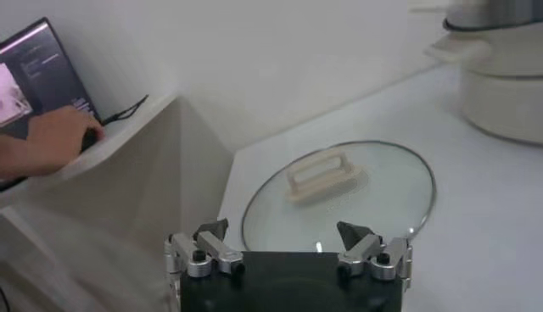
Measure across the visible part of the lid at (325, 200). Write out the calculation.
Real span ≈ 28.1 cm
Edge pixels: (244, 216), (434, 179)
Span in the image = sqrt((434 - 244)^2 + (216 - 179)^2) = 194 px
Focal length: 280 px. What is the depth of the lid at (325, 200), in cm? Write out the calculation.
Depth = focal length * real span / span in the image = 280 * 28.1 / 194 = 40.6 cm
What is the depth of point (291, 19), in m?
0.587
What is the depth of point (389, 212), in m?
0.338
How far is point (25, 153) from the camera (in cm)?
35.9
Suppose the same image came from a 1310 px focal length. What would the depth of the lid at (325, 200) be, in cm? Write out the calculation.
Depth = focal length * real span / span in the image = 1310 * 28.1 / 194 = 189.7 cm
